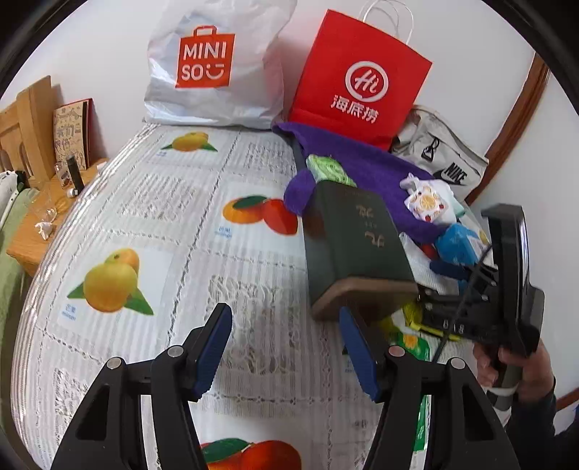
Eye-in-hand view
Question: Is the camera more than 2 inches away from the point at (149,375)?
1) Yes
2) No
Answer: 1

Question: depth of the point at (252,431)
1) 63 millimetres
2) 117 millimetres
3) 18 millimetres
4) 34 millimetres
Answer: 2

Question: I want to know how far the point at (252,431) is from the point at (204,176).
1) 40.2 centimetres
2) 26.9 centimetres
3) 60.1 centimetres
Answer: 2

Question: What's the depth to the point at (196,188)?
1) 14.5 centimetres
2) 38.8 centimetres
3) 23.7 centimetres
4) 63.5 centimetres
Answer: 3

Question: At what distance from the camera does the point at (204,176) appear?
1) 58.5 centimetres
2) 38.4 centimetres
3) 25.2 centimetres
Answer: 3

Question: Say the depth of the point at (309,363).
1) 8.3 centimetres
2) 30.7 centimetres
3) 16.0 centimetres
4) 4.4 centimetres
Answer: 3

